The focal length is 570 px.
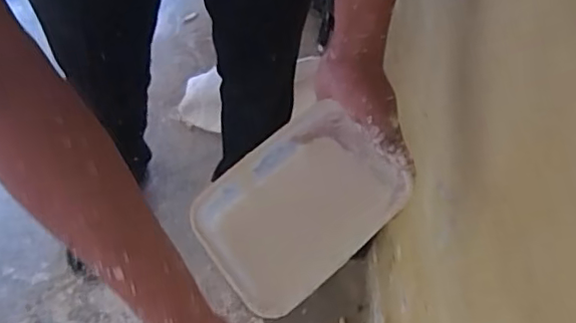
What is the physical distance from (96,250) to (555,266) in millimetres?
305

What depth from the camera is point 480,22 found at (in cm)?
46.4

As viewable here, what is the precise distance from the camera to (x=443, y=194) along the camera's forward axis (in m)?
0.58

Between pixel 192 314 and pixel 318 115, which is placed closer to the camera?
pixel 192 314

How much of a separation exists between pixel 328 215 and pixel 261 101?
303mm

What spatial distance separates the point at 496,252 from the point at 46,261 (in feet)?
2.99

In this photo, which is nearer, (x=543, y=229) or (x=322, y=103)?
(x=543, y=229)

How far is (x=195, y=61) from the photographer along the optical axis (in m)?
1.33

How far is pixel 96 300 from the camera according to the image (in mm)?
1039

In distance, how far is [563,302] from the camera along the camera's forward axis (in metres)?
0.33

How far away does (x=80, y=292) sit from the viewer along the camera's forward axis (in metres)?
1.06

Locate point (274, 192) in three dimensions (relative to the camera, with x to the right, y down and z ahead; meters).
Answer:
(-0.012, 0.028, 0.514)

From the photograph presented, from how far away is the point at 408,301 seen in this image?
30.02 inches

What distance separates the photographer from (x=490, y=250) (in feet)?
1.46

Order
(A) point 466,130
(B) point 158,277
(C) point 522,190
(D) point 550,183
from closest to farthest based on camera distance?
(D) point 550,183, (C) point 522,190, (B) point 158,277, (A) point 466,130

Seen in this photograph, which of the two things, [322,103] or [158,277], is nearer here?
[158,277]

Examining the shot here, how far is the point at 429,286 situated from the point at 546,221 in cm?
31.5

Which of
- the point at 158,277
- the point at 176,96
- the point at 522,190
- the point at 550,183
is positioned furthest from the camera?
the point at 176,96

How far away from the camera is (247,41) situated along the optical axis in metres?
0.72

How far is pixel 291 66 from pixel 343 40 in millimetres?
365

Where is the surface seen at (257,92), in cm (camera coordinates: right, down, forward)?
(-4.1, -9.2, 75.9)

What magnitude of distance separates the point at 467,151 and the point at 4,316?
932 millimetres

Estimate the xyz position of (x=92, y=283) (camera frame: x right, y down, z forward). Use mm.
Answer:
(-363, 227, 1053)
